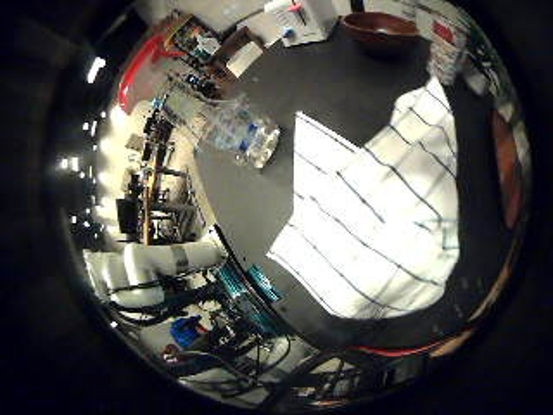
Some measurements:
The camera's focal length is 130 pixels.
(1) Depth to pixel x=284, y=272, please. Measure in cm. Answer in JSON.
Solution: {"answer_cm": 20.7}
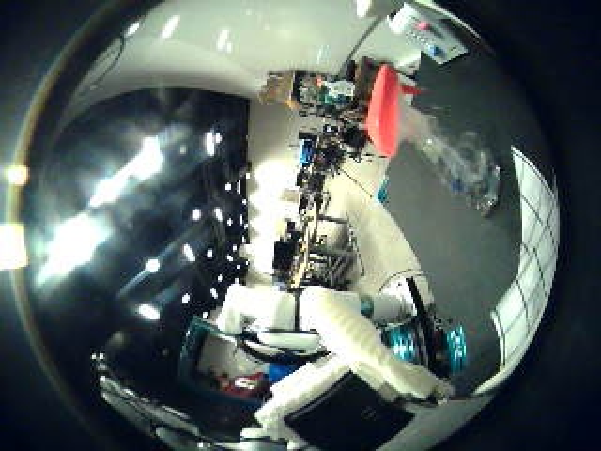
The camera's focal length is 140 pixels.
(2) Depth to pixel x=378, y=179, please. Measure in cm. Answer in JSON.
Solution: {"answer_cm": 182.9}
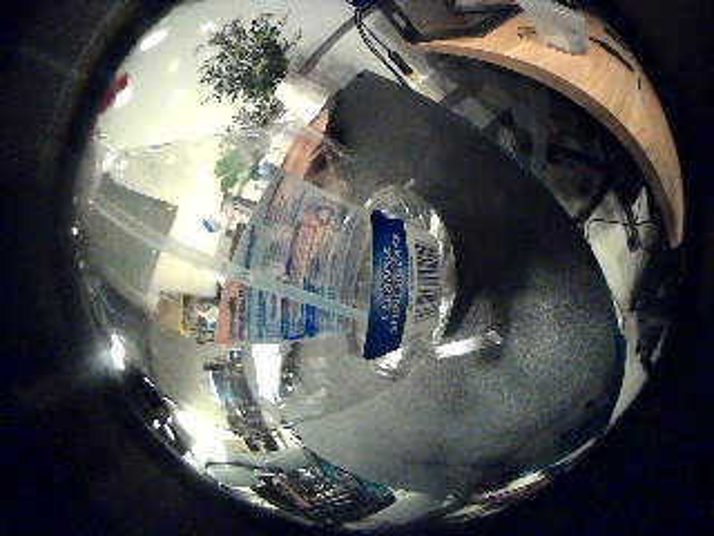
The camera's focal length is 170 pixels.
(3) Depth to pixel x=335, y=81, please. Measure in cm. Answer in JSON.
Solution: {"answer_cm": 45.6}
